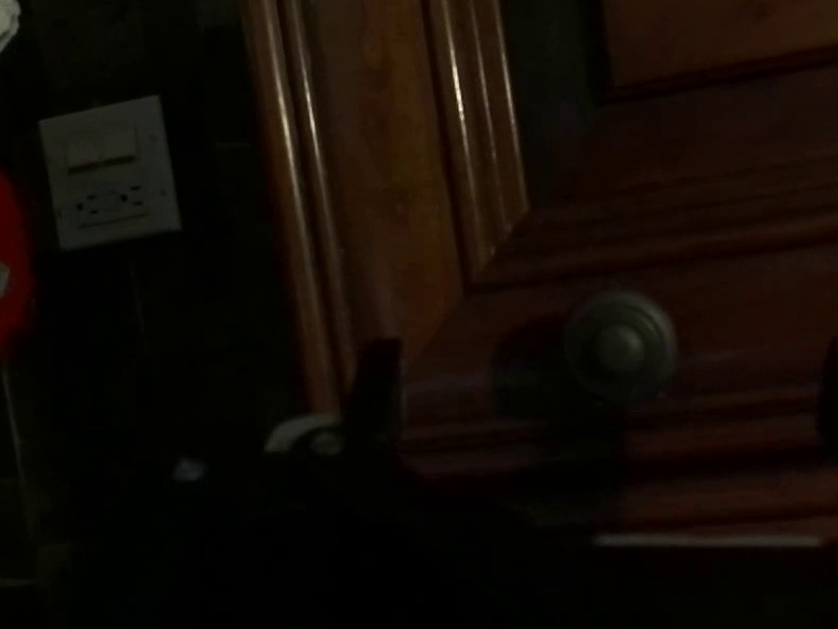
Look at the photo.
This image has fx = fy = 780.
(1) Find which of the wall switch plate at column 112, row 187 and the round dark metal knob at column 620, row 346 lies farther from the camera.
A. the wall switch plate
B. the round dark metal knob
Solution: A. the wall switch plate
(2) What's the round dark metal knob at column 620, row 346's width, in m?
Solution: 0.026 meters
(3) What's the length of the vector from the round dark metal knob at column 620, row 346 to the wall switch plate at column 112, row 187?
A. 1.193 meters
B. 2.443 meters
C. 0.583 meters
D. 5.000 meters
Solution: C. 0.583 meters
